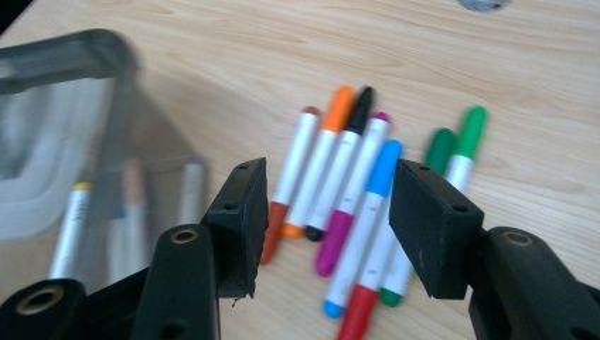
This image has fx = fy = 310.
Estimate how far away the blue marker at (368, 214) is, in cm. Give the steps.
Real size ≈ 13.5 cm
Opposite edges: (330, 317), (396, 140)
Size in pixels = √((396 − 330)² + (317 − 140)²) = 189 px
Depth = focal length × real size ÷ size in pixels = 310 × 13.5 ÷ 189 = 22.1 cm
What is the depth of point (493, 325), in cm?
6.3
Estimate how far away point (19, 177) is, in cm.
30.6
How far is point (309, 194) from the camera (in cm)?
23.4
